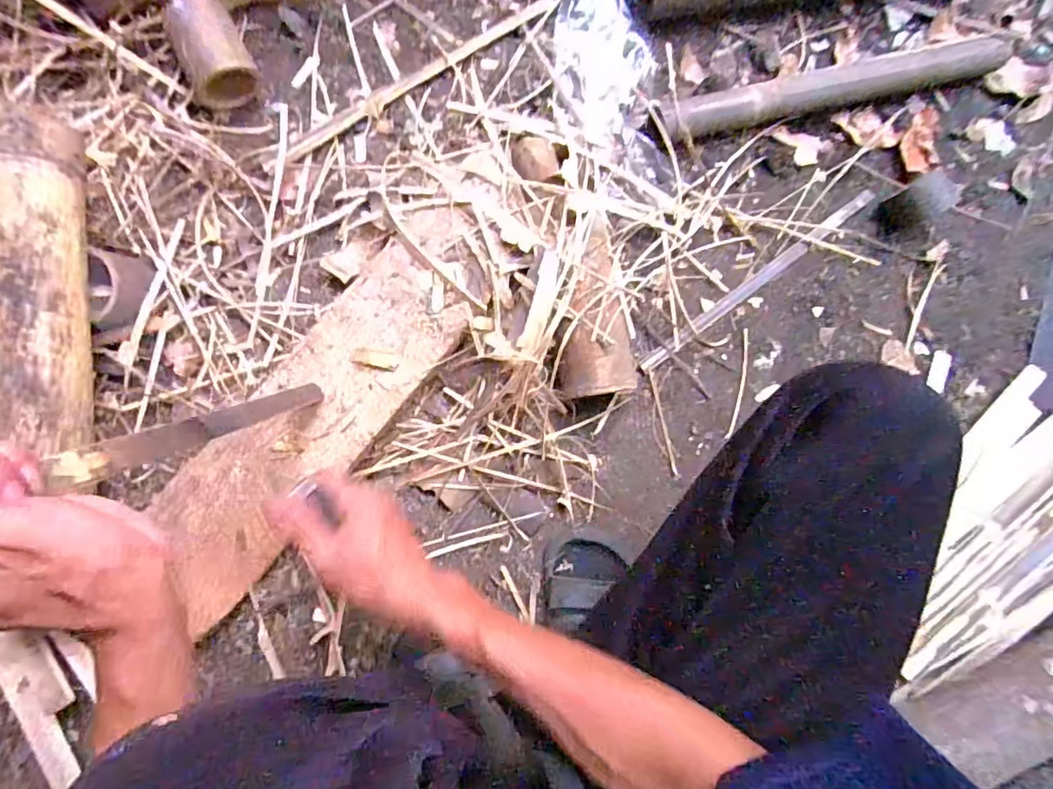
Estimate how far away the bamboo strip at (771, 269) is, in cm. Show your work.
Endpoints: (642, 368), (873, 193)
Physical span ≈ 35.9 cm
Span in the image = √((873 − 642)² + (368 − 193)²) = 290 px
Focal length ≈ 550 px
Depth = focal length × physical span ÷ span in the image = 550 × 35.9 ÷ 290 = 68.1 cm
